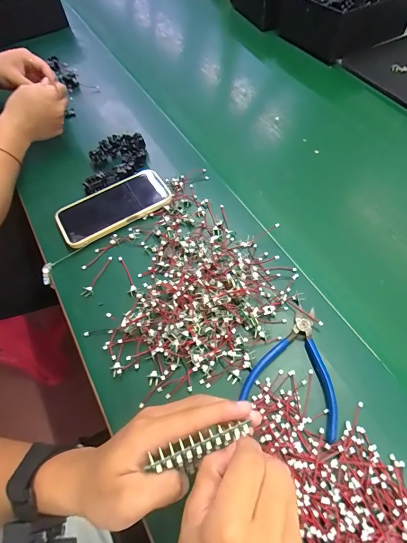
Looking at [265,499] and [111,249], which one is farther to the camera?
[111,249]

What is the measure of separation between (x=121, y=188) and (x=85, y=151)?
15.9 centimetres

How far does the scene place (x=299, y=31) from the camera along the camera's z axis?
76.5 centimetres

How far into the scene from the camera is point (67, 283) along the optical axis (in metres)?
0.46

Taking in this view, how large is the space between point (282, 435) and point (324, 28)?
80.2 cm

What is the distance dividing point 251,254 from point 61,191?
34.7 centimetres

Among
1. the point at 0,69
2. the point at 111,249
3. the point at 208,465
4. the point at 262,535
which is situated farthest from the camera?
the point at 0,69

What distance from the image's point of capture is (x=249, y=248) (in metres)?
0.47

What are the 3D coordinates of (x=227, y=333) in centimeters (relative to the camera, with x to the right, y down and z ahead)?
(2.9, 7.4, 39.9)

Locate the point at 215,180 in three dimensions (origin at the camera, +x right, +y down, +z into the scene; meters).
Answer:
(0.020, -0.147, 0.538)

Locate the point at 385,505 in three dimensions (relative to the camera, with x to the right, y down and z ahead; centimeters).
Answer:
(16.7, 21.4, 30.1)

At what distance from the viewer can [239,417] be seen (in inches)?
9.67

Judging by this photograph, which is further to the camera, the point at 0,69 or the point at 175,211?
the point at 0,69

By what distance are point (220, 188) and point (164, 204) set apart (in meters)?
0.09

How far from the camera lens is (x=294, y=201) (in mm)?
1037

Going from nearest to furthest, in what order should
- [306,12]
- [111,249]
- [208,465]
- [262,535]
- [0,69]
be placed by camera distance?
[262,535] < [208,465] < [111,249] < [0,69] < [306,12]

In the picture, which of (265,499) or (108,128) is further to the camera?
(108,128)

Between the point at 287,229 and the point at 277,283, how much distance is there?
0.64 metres

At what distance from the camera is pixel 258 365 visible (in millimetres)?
373

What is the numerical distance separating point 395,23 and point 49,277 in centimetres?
91.6

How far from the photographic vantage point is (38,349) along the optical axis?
3.444 ft

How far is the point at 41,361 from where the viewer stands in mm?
1077

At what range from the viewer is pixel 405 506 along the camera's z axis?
299 millimetres
